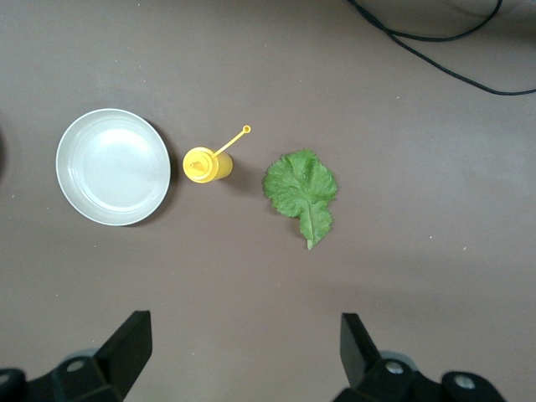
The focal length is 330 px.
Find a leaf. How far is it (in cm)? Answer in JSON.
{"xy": [300, 186], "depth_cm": 54.7}
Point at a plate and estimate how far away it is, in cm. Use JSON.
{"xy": [112, 158], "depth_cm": 56.5}
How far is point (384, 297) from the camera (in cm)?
58.3
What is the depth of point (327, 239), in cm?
57.5
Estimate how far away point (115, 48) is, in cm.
54.9
